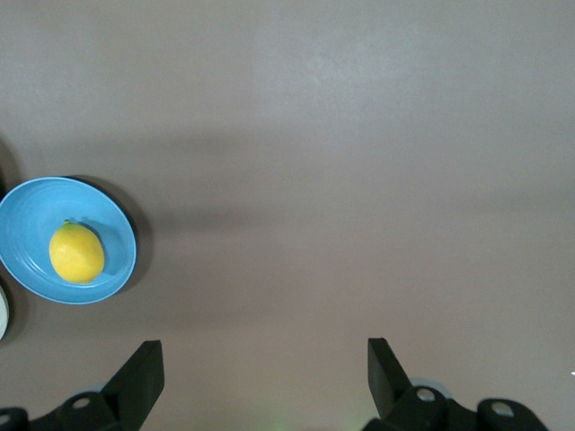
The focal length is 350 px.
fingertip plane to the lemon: 31cm
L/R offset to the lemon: Left by 28cm
